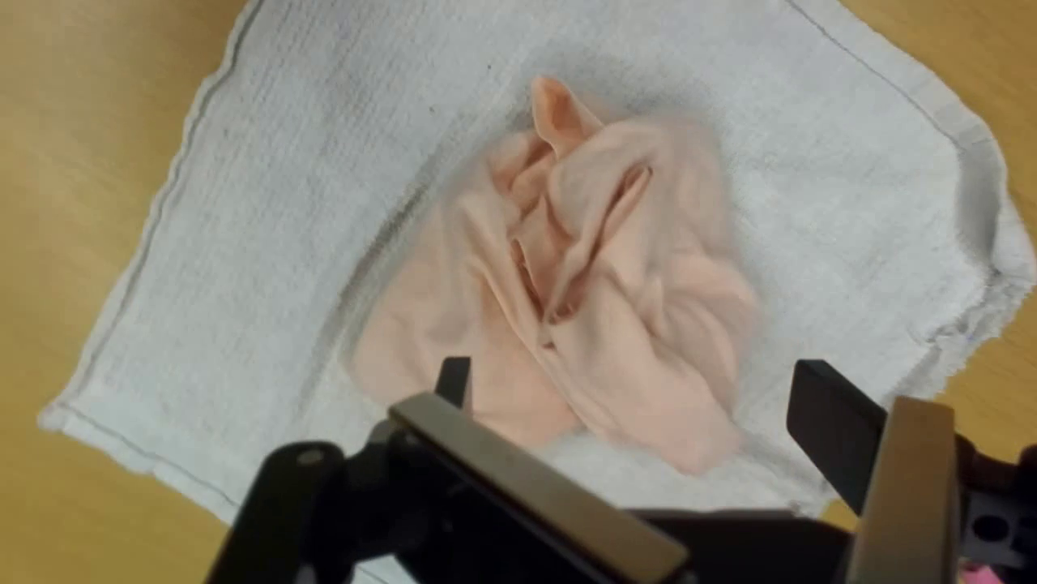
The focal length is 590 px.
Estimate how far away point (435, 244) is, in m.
0.310
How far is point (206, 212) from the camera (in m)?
0.318
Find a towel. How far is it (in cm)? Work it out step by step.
Location: (570, 281)
Edge pixels: (421, 227), (748, 324)
Size in pixels = √((748 − 421)² + (324 − 227)²) = 341 px
Physical size ≈ 18.3 cm
Distance = focal length × physical size ÷ size in pixels = 590 × 18.3 ÷ 341 = 31.7 cm
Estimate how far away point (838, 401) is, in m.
0.139
